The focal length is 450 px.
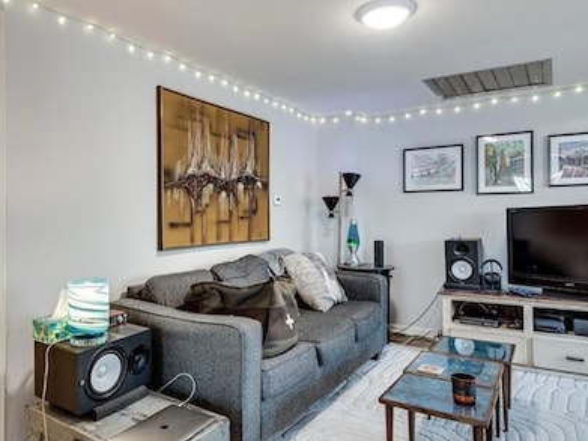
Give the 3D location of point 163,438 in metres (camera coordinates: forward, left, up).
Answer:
(1.69, 0.50, -0.83)

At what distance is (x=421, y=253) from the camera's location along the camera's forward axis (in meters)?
4.67

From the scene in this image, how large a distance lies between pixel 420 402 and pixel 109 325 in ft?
4.68

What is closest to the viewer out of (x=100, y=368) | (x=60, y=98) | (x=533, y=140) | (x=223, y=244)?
(x=100, y=368)

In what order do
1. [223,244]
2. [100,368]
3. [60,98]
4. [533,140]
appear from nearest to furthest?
1. [100,368]
2. [60,98]
3. [223,244]
4. [533,140]

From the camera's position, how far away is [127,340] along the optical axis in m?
1.97

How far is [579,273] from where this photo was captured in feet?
12.6

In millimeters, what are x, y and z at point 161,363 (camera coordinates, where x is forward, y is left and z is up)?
(2214, 670, -716)

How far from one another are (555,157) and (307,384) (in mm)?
3020

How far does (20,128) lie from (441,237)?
3.78m

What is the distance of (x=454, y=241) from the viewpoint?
4164 millimetres

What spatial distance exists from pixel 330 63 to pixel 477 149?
1.90 meters

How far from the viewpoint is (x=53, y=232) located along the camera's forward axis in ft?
7.25

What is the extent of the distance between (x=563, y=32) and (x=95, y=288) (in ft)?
9.77

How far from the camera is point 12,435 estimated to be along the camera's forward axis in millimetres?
2016

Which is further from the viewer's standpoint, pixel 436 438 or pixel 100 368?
pixel 436 438

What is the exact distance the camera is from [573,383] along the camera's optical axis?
11.4 feet

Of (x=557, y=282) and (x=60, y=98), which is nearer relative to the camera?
(x=60, y=98)

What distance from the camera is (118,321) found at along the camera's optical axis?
2130 mm

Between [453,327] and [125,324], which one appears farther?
[453,327]

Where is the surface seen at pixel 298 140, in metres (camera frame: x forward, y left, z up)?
(4.68, -0.02, 0.82)

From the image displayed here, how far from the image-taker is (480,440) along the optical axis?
1.83 metres

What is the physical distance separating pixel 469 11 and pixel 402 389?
6.38 ft
